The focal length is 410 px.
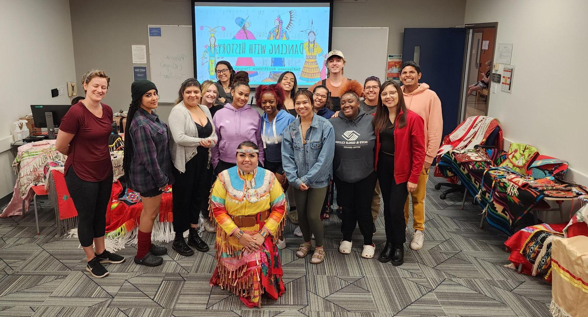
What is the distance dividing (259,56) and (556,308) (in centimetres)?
478

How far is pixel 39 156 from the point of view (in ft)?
12.3

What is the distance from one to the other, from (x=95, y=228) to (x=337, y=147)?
1.84 metres

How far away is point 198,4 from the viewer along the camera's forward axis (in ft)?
19.2

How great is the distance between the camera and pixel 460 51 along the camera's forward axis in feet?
19.1

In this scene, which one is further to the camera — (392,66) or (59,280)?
(392,66)

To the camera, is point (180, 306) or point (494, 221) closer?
point (180, 306)

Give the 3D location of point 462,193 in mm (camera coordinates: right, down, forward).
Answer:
(1988, 417, 4875)

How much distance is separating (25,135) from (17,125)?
0.13 metres

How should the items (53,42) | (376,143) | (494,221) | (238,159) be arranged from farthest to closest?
(53,42), (494,221), (376,143), (238,159)

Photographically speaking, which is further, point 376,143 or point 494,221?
point 494,221

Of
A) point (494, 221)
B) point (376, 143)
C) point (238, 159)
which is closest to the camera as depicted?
point (238, 159)

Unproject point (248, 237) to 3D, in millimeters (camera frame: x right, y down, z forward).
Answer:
(-285, 490, 2570)

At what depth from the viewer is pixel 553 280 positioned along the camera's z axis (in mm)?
2604

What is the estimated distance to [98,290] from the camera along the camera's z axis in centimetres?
280

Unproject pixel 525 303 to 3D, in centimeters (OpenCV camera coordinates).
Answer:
(152, 95, 271)

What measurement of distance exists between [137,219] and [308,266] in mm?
1581

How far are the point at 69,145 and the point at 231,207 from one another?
1139mm

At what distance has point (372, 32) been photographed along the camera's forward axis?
597 centimetres

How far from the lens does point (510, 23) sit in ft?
15.4

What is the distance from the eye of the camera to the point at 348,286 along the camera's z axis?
2.89 metres

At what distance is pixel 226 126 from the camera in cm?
320

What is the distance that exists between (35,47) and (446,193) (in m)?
5.13
